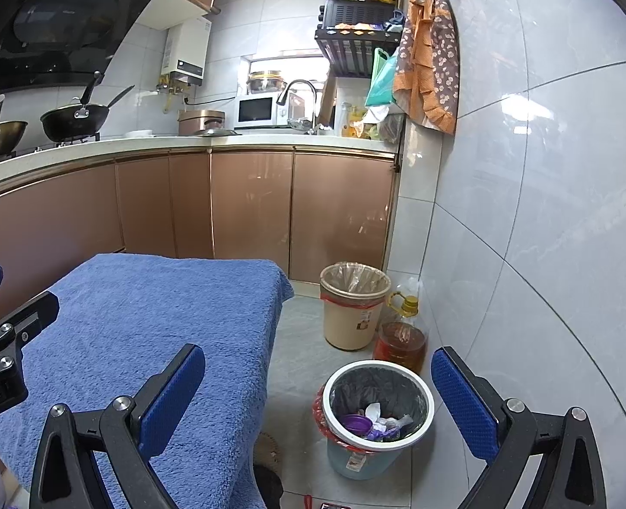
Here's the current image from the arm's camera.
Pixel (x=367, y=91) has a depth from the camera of 56.7 inches.
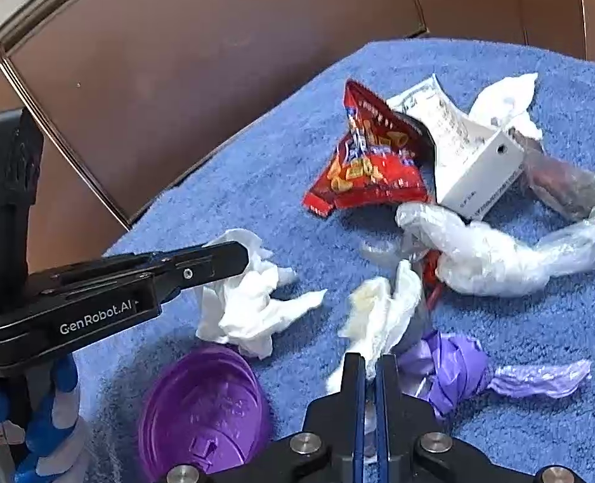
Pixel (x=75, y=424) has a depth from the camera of 6.3 inches.
